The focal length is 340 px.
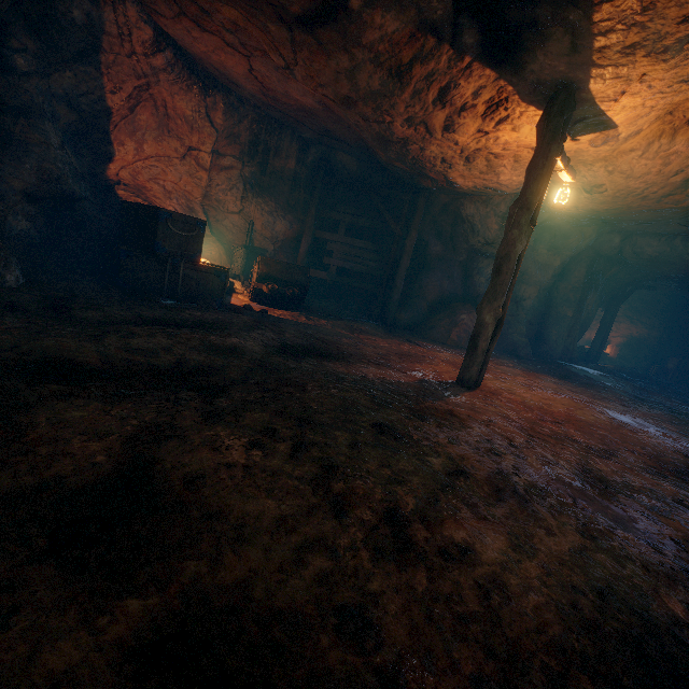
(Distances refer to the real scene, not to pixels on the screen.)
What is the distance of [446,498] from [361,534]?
0.79m

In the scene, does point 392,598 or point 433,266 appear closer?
point 392,598

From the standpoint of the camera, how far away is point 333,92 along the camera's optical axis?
6.25 m

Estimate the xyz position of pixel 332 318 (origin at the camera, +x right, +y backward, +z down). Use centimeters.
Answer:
(-35, -968, -74)

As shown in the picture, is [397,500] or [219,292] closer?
[397,500]

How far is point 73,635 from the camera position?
1.14 meters

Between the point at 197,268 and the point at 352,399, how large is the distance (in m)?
5.38

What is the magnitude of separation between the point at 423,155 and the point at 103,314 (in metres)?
7.18

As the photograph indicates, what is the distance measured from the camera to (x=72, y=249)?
7.69 metres

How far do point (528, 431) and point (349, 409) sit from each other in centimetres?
266

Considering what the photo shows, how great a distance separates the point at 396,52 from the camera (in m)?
5.10

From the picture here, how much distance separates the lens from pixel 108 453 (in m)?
2.08

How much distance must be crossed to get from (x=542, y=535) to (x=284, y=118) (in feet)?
37.5

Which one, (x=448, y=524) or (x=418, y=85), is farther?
(x=418, y=85)

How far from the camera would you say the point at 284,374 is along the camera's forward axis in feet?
14.1

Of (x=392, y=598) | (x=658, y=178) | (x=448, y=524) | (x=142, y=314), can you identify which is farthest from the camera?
(x=658, y=178)

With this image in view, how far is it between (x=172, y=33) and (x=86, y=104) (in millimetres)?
2465

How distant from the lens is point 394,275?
11438mm

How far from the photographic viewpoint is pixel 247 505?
74.5 inches

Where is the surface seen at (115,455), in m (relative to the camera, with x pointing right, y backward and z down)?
(-1.39, -2.09, 0.67)

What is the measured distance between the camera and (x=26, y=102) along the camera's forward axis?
6398 millimetres

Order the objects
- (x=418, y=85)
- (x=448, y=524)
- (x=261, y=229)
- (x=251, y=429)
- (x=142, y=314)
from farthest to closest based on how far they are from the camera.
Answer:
(x=261, y=229)
(x=418, y=85)
(x=142, y=314)
(x=251, y=429)
(x=448, y=524)

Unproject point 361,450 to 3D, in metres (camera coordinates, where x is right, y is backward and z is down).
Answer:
(0.13, -2.67, 0.82)
